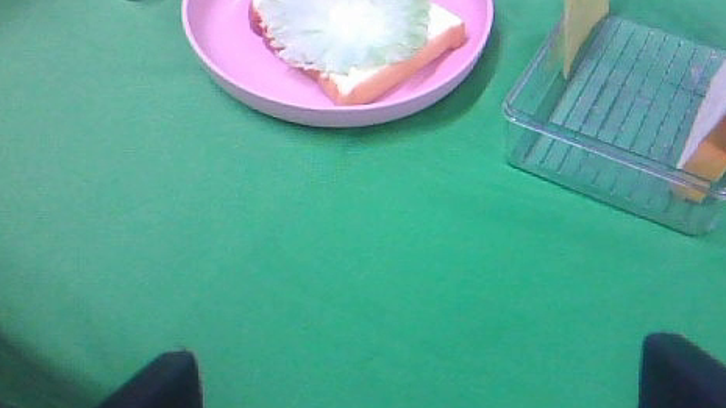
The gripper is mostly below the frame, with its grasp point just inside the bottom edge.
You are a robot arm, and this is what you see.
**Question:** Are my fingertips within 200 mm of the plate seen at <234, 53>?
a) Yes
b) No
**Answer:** b

